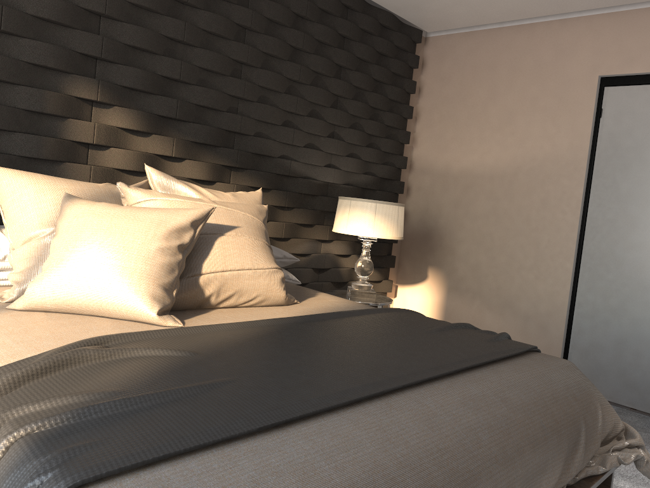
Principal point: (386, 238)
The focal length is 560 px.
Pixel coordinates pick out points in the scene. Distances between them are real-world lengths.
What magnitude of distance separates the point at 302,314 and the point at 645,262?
237 cm

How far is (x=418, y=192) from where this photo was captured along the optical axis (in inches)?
180

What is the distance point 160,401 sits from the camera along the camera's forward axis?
1123 mm

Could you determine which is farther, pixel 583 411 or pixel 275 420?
pixel 583 411

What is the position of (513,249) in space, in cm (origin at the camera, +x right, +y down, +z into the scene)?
(91, 8, 401)

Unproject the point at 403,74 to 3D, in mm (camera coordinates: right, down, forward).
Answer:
(132, -1259, 4282)

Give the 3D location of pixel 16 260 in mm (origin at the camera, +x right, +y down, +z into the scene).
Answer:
(-1240, 73, 1874)

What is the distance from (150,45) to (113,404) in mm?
2197

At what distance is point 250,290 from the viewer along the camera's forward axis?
6.86 ft

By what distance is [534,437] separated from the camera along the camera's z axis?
60.7 inches

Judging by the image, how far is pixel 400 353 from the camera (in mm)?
1681

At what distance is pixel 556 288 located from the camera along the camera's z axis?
3795mm

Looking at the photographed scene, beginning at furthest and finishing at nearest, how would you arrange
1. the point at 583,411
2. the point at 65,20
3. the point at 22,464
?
the point at 65,20, the point at 583,411, the point at 22,464

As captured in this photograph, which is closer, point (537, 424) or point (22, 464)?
point (22, 464)

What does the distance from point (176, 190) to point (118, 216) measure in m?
0.62

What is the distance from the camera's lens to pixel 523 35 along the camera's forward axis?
13.2ft

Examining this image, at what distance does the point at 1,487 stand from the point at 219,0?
275 cm

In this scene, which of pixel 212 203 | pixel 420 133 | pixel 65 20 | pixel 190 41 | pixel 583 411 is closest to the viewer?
pixel 583 411

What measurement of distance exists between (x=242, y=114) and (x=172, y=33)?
580mm

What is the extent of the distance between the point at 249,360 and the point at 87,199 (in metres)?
1.06

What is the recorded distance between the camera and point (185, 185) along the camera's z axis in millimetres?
2419

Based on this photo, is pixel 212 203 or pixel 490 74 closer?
pixel 212 203

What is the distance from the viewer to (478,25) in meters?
4.16
